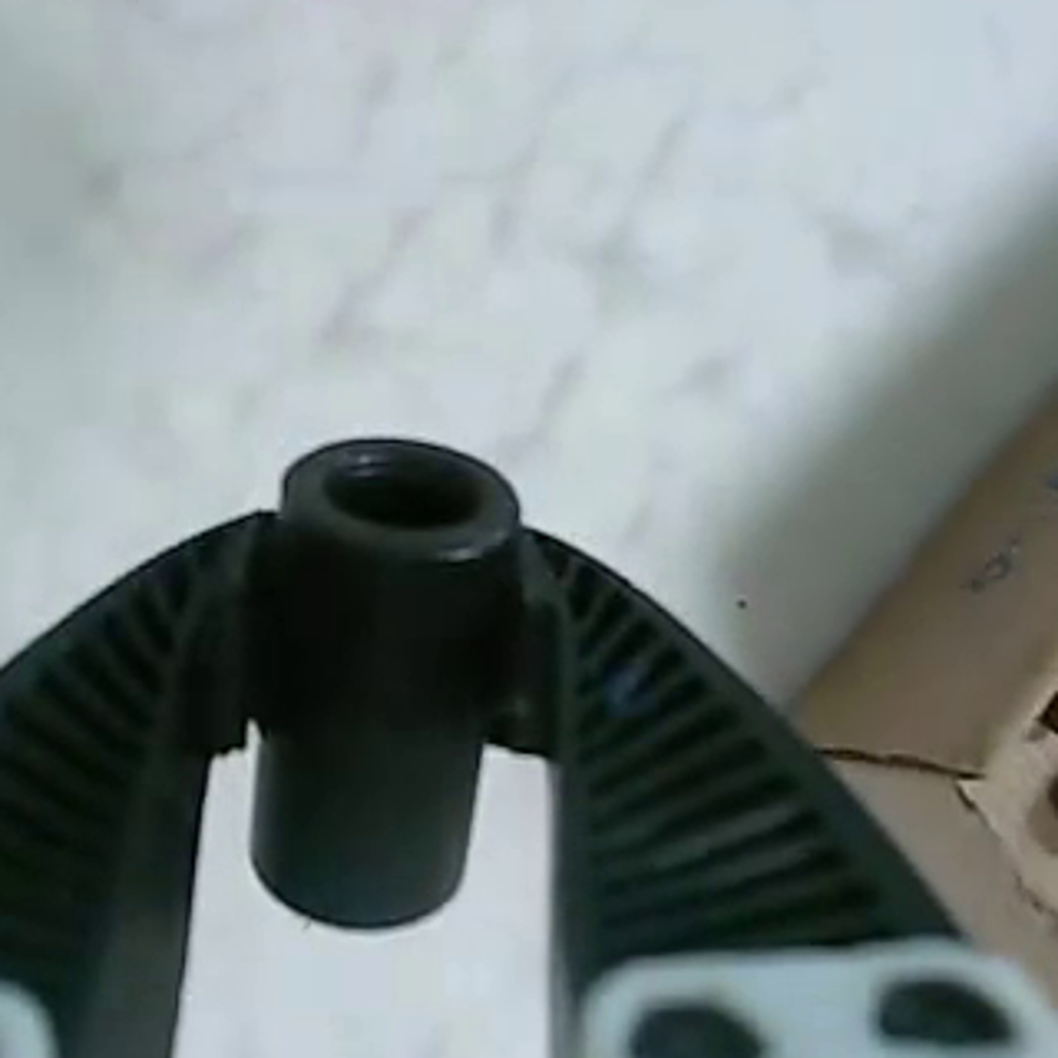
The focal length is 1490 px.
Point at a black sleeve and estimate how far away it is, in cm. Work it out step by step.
Pixel: (388, 719)
Endpoints: (401, 441), (401, 924)
Size in the image = 924 - 441 = 483 px
Actual size ~ 4.2 cm
Depth = focal length * actual size / size in the image = 1490 * 4.2 / 483 = 13.0 cm
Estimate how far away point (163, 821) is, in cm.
9.8
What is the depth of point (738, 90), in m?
0.26
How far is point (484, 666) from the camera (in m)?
0.12
